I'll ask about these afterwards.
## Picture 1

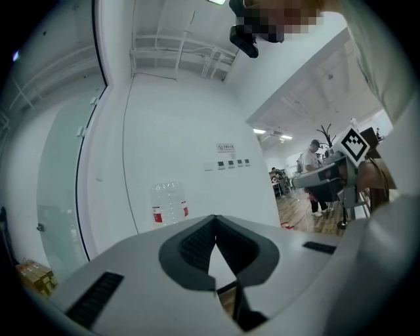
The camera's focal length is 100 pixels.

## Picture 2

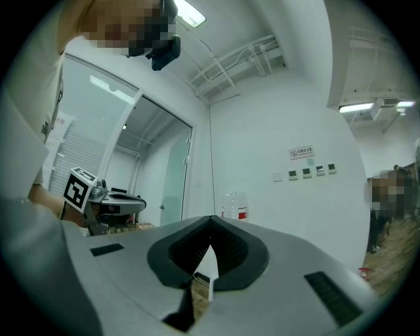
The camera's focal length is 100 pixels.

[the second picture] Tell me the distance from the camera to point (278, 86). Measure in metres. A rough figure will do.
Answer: 1.1 m.
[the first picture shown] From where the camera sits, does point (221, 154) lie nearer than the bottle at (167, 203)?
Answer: No.
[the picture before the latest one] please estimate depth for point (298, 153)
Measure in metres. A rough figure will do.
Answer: 5.0 m.
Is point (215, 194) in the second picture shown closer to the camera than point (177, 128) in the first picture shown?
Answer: No.
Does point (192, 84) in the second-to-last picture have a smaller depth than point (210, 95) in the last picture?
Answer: Yes.
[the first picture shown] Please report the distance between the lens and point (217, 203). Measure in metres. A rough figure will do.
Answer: 1.0 m.
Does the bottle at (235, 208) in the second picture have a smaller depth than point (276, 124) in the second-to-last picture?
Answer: Yes.
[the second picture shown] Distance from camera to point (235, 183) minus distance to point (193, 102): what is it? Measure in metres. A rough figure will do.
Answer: -0.5 m.
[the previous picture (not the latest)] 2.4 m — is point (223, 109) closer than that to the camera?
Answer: Yes.
